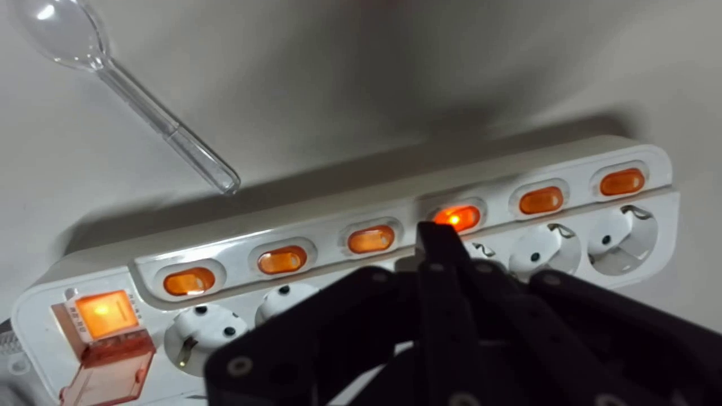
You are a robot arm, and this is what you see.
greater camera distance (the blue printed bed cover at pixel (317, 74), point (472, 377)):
can't see any blue printed bed cover
